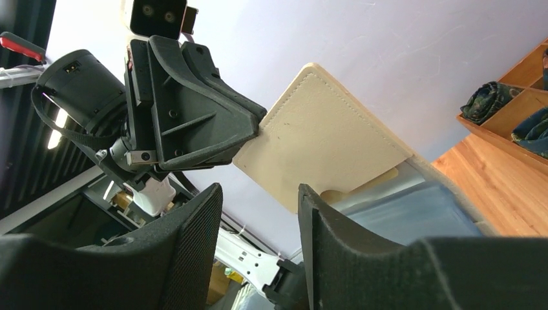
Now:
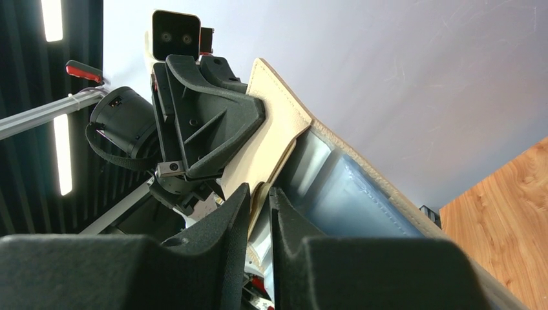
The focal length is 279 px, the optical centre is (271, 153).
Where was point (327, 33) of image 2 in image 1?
[286, 49]
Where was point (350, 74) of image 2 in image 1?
hidden
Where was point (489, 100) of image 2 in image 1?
[407, 122]
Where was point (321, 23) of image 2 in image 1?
[282, 40]
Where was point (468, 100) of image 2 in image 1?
[393, 120]
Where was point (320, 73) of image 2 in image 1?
[277, 83]
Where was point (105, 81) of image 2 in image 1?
[48, 61]
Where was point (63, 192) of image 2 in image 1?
out of view
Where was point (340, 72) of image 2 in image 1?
hidden
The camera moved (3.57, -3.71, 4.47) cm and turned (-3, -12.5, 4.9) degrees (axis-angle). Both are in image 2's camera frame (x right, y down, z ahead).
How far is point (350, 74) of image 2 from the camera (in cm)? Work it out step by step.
Match in image 1: hidden, so can't triangulate
Depth ≈ 55.5 cm
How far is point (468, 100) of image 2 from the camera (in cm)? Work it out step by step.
Match in image 1: (393, 120)
Lens distortion: small
With the camera's turn undone = (393, 120) rotated by (3, 12.5, -4.9) degrees = (472, 85)
Shift in y = 85 - 100 = -15 px
Pixels from centre = 85 - 153 = -68 px
Depth = (focal length * move down - pixels from centre * move ahead) / shift = (279 * (-3.71) - (-68) * 4.47) / (-15) = (-1035.09 - (-303.96)) / (-15) = -731.13 / (-15) = 48.7 cm
